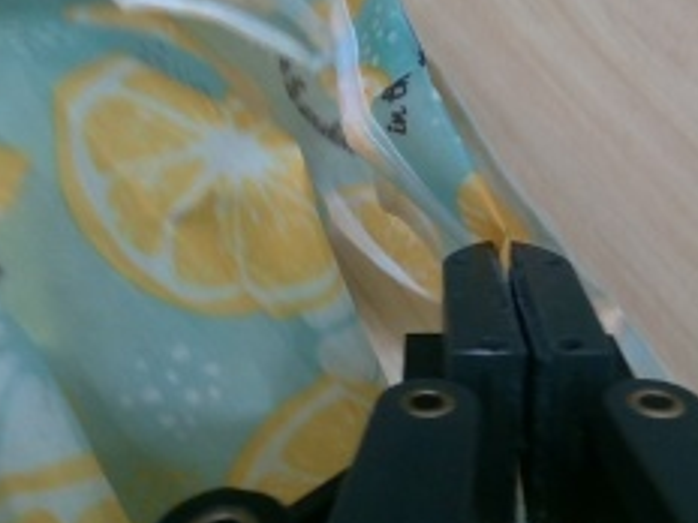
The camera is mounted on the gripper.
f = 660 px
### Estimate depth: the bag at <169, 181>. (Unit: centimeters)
20.4 centimeters

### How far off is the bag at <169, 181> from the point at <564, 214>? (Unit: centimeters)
12.7 centimeters

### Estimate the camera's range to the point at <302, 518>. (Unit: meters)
0.062 meters

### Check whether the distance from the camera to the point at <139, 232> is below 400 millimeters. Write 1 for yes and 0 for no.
1

